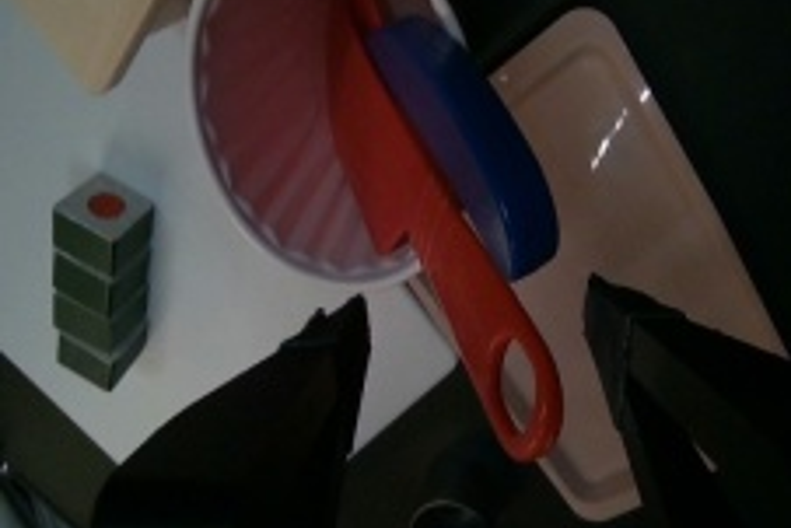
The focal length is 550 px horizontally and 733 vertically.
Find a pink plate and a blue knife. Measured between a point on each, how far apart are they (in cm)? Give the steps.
Pink plate: pixel (624, 173), depth ~ 28.2 cm
Blue knife: pixel (477, 138), depth ~ 14.3 cm
Difference across the image ~ 8.3 cm
Depth difference = 28.2 - 14.3 = 13.9 cm
Straight-line distance = sqrt(difference across the image**2 + depth difference**2) = sqrt(8.3**2 + 13.9**2) = 16.2 cm
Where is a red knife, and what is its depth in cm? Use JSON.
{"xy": [439, 243], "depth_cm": 17.4}
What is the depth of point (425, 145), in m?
0.188
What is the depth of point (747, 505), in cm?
8.0
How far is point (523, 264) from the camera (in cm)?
14.0
